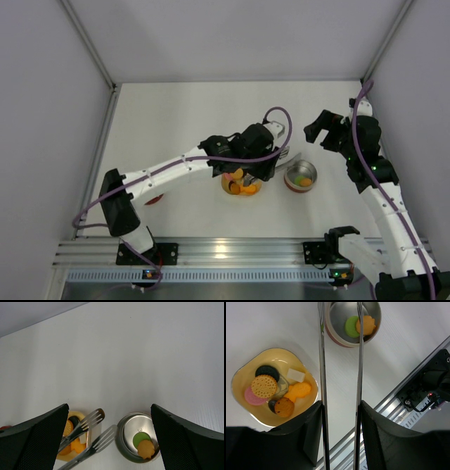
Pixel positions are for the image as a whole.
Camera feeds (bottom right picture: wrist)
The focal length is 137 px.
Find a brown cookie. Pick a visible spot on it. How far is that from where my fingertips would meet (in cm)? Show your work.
Where the fingertips would meet: at (340, 403), depth ≈ 14.9 cm
Brown cookie: at (284, 407), depth ≈ 29.4 cm
Ahead = object depth - fingertip depth = 29.4 - 14.9 = 14.5 cm
Right of the fingertips ≈ -12.1 cm
Down from the fingertips ≈ 2.6 cm
Total distance = sqrt(ahead^2 + right^2 + down^2) = sqrt(14.5^2 + (-12.1)^2 + 2.6^2) = 19.1 cm
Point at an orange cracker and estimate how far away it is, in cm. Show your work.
Location: (298, 390)
Opposite edges: (285, 397), (310, 384)
Size in the image = sqrt((310 - 285)^2 + (397 - 384)^2) = 28 px
Real size ≈ 6.2 cm
Distance from the camera = focal length * real size / size in the image = 137 * 6.2 / 28 = 30.3 cm
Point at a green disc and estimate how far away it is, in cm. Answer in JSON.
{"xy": [350, 325], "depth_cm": 30.1}
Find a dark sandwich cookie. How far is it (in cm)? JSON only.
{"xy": [266, 371], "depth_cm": 27.8}
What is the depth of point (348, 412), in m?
0.35
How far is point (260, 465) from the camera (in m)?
0.04
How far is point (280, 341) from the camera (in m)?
0.29
